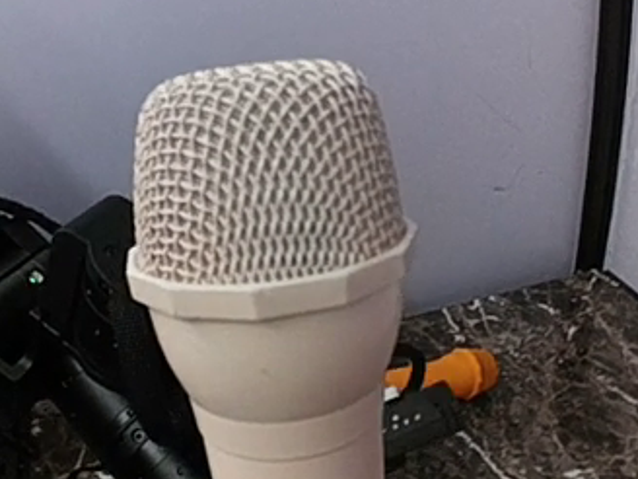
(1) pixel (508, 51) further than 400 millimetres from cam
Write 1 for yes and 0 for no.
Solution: 1
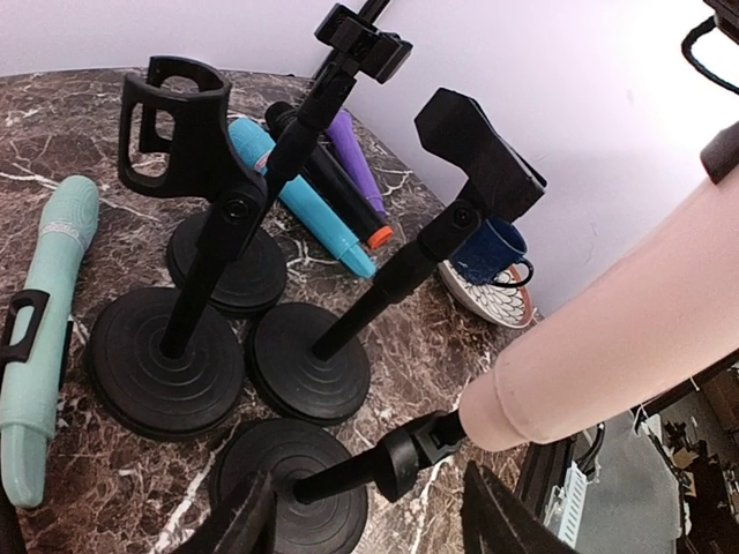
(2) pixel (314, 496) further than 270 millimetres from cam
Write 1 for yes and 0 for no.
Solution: 0
